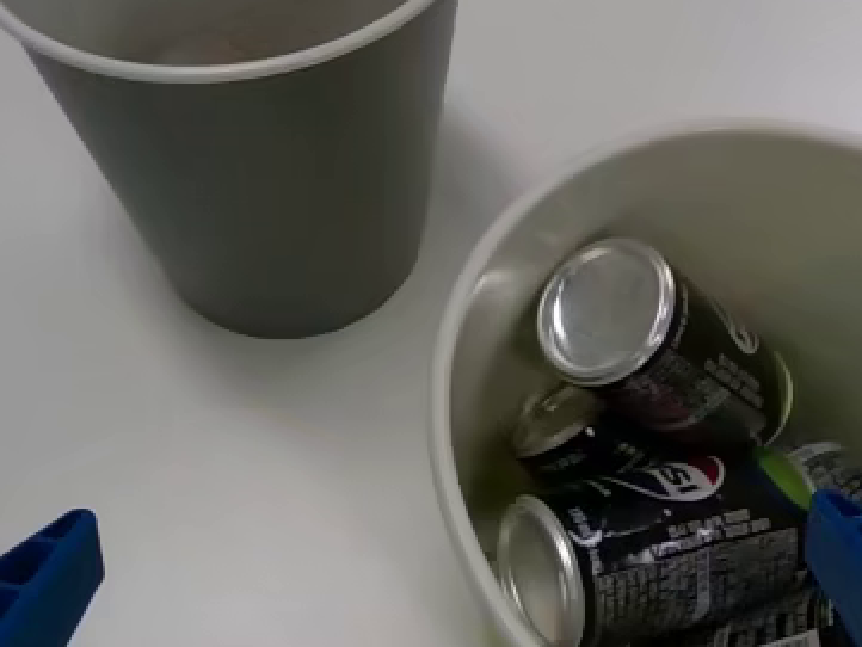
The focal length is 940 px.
Teleop here, how wide is the can at 624,321 so I can set the jaws?
~50 mm.
